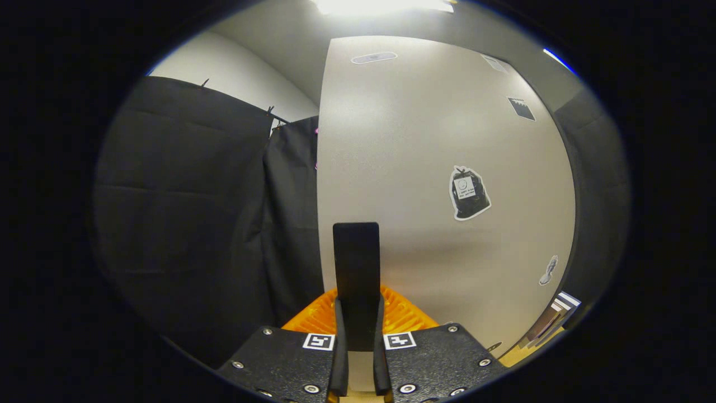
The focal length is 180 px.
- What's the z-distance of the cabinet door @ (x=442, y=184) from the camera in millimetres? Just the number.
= 158
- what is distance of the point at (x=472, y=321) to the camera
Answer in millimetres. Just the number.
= 138
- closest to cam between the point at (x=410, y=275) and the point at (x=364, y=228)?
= point at (x=364, y=228)
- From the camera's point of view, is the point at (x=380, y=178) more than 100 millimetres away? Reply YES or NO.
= YES
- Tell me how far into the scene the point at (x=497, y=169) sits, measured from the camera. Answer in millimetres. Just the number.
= 149
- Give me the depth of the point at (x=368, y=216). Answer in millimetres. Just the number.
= 167
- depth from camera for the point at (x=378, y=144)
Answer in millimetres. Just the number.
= 171
